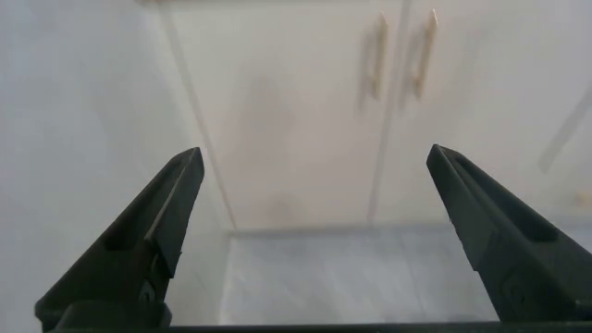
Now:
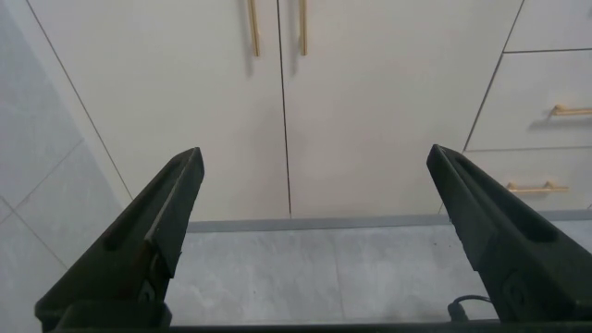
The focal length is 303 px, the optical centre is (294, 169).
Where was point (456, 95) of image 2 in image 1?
[542, 127]
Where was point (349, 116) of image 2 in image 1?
[442, 145]
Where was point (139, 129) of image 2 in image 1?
[252, 158]
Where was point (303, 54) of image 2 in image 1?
[418, 99]
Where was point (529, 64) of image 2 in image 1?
out of view
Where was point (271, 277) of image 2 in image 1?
[352, 281]
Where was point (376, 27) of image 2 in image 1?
[483, 73]
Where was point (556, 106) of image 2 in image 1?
out of view
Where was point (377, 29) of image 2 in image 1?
[484, 75]
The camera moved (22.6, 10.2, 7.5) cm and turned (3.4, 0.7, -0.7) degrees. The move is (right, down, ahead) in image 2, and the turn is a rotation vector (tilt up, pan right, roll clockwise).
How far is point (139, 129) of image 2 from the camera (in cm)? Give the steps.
Same point in image 1: (252, 158)
Lens distortion: small
With the camera's turn undone = (252, 158) rotated by (-3.4, -0.7, 0.7) degrees = (248, 175)
Parallax in x = 248 − 139 = 109 px
Pixels from centre = 248 − 294 = -46 px
Depth = (focal length × move right − pixels from centre × move ahead) / parallax = (303 × 22.6 − (-46) × 7.5) / 109 = (6847.8 − (-345)) / 109 = 7192.8 / 109 = 66.0 cm
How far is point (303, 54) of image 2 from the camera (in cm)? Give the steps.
Same point in image 1: (418, 99)
Lens distortion: small
With the camera's turn undone = (418, 99) rotated by (-3.4, -0.7, 0.7) degrees = (413, 119)
Parallax in x = 413 − 303 = 110 px
Pixels from centre = 413 − 294 = 119 px
Depth = (focal length × move right − pixels from centre × move ahead) / parallax = (303 × 22.6 − 119 × 7.5) / 110 = (6847.8 − 892.5) / 110 = 5955.3 / 110 = 54.1 cm
